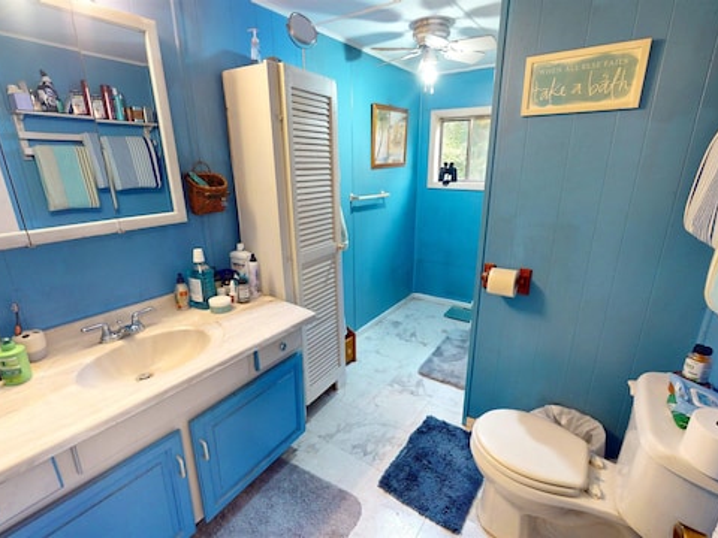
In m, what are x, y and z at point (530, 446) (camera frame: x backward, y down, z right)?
(-1.25, 0.64, 0.62)

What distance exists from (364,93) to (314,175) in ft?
3.50

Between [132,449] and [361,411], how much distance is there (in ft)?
4.09

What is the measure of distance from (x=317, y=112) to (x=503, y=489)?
1726 mm

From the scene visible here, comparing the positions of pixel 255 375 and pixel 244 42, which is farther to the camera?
pixel 244 42

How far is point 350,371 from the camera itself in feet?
7.89

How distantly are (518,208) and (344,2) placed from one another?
4.16ft

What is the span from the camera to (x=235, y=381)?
126cm

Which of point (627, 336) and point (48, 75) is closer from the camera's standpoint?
point (48, 75)

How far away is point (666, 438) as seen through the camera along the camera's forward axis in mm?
917

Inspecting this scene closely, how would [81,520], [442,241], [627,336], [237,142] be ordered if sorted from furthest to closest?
[442,241] > [237,142] > [627,336] > [81,520]

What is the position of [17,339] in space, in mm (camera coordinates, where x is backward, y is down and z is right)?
(-1081, 218, -1046)

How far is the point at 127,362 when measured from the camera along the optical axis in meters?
1.27

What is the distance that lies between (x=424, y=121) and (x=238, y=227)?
85.0 inches

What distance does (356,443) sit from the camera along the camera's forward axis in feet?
5.88

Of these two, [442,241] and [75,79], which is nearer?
[75,79]

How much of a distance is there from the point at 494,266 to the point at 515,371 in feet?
1.67

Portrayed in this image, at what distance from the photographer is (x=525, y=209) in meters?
1.40

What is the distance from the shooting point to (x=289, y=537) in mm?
1338

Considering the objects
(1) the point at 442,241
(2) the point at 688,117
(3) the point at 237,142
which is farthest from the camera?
(1) the point at 442,241

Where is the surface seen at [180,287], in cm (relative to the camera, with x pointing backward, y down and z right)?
(-149, 8, -76)

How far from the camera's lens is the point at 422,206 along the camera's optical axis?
11.0 feet

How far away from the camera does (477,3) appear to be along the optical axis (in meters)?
1.67
